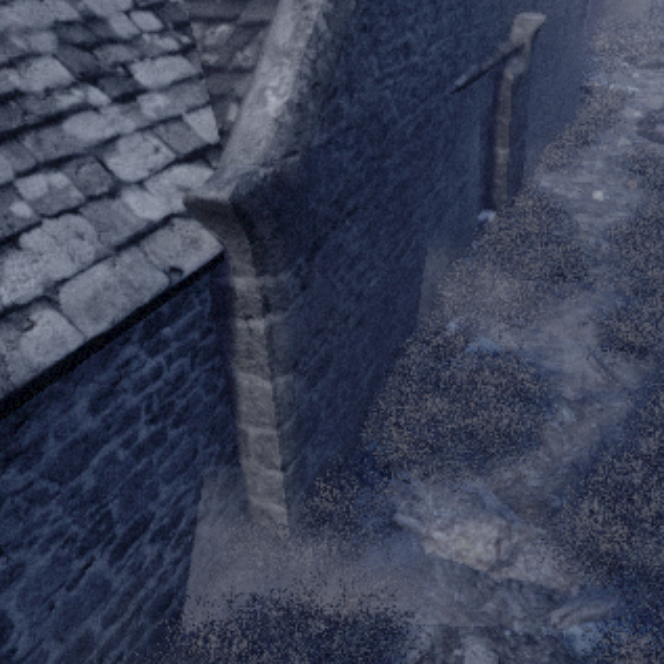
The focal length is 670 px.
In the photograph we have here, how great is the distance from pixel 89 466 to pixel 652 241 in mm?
8477

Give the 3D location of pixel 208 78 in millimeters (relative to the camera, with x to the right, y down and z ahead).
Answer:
(-957, -1998, 5102)

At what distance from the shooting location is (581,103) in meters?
16.0

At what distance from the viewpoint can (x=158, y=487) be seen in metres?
4.81

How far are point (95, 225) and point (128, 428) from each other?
126 centimetres

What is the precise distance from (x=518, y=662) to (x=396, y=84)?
15.5ft

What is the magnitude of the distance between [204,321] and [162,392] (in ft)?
1.76

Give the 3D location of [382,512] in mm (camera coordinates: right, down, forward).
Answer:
(477, 1508, 6213)

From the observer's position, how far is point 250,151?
14.4ft

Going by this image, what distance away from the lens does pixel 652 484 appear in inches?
232

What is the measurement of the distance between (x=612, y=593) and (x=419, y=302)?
3799mm

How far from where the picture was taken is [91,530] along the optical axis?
4.35 metres

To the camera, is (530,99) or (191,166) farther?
(530,99)

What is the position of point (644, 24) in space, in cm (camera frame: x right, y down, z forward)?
(1329, -1310, 2550)

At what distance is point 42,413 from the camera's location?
378 centimetres

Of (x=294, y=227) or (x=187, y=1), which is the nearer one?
(x=294, y=227)

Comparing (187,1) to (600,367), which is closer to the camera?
(187,1)

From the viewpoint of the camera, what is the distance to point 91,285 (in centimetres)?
376

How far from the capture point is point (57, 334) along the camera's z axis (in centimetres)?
353

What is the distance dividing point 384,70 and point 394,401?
3328 mm

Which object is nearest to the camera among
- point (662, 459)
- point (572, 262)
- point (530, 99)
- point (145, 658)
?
point (145, 658)

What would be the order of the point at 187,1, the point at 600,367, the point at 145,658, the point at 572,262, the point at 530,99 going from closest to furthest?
the point at 145,658 → the point at 187,1 → the point at 600,367 → the point at 572,262 → the point at 530,99

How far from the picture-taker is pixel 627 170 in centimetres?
1254
